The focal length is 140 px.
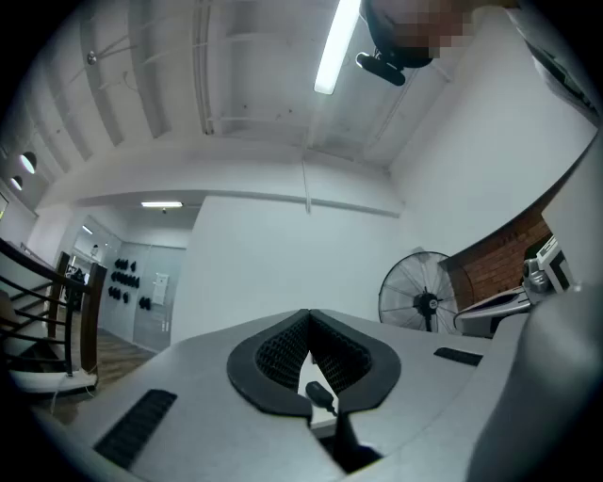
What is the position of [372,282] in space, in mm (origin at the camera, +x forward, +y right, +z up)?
(1179, 610, -387)

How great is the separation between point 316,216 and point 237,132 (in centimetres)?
191.2

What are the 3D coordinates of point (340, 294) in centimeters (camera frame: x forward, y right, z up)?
(107.8, 28.7, -43.5)

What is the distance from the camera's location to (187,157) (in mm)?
1420

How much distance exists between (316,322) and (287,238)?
1.142 meters

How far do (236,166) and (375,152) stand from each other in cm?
209.5

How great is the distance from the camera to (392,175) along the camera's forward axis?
2035mm

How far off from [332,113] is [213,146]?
1.721m

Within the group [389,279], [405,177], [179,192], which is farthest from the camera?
[405,177]

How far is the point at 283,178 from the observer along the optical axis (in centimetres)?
150.7

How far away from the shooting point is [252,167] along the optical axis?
1514 mm

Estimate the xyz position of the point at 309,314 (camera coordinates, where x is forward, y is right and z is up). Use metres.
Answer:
(0.099, 0.004, -0.056)

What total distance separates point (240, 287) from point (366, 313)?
3.283ft

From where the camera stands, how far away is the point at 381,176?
6.623 ft

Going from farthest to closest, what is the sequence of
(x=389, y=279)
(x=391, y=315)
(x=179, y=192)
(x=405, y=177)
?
(x=405, y=177)
(x=179, y=192)
(x=389, y=279)
(x=391, y=315)

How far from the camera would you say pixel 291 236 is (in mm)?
1240

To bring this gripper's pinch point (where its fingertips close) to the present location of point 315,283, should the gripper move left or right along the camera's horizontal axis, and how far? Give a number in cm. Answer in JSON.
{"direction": "right", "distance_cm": 7.4}

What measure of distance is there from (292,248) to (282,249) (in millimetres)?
88

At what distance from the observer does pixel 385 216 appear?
5.454 ft

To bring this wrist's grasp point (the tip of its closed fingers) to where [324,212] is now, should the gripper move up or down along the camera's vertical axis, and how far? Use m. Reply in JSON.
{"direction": "up", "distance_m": 0.343}

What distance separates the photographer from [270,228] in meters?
1.237

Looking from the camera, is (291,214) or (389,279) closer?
(389,279)

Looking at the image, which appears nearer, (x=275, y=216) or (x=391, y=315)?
(x=391, y=315)

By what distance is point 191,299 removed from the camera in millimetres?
823

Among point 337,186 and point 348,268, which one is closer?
point 348,268

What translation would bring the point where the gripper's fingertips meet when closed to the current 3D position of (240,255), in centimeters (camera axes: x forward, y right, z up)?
(95.4, -51.3, -7.1)

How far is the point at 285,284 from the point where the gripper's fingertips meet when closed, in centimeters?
97.5
